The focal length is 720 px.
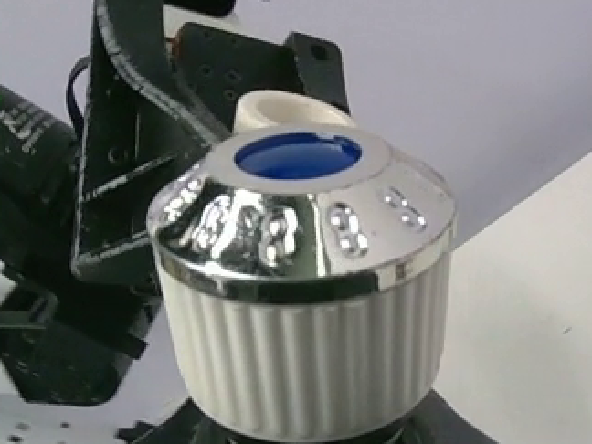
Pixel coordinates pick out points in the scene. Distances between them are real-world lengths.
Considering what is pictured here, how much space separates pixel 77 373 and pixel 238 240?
12.11 inches

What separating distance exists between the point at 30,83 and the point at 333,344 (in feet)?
2.195

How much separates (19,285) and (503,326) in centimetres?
37.1

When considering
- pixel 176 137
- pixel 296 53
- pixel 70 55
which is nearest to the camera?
pixel 176 137

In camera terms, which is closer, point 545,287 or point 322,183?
point 322,183

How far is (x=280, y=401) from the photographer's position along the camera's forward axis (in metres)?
0.078

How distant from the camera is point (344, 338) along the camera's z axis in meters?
0.072

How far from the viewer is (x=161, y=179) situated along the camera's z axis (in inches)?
8.25

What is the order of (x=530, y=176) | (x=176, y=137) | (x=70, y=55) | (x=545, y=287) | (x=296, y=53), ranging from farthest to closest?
1. (x=530, y=176)
2. (x=70, y=55)
3. (x=545, y=287)
4. (x=296, y=53)
5. (x=176, y=137)

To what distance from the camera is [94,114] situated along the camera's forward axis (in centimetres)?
23.3

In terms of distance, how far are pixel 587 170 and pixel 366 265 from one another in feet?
2.101

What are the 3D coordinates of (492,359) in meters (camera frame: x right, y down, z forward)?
(0.152, 0.106, 0.539)

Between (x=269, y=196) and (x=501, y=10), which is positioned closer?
(x=269, y=196)

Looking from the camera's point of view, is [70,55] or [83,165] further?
[70,55]

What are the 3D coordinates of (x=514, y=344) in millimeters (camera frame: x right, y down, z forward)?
(168, 94, 535)

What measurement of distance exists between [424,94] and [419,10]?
80 millimetres

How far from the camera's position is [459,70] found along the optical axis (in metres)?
0.713

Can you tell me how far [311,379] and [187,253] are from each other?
0.061 ft

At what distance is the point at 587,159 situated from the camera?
664mm

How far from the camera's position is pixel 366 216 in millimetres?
73

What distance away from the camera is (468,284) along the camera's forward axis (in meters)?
0.635

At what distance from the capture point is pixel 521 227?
2.134ft

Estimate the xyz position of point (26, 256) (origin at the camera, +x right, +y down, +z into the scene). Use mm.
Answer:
(-123, 16, 330)
